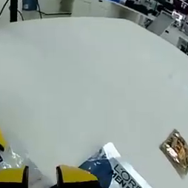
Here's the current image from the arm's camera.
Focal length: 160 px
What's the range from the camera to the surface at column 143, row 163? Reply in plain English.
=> The depth is 0.176 meters.
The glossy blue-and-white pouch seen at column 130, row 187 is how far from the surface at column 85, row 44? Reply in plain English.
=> Looks like 0.338 meters.
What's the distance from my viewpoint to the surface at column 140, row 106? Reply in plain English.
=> Somewhere near 0.260 meters.
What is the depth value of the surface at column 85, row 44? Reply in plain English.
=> Its depth is about 0.391 meters.
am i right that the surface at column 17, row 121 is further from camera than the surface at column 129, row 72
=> No
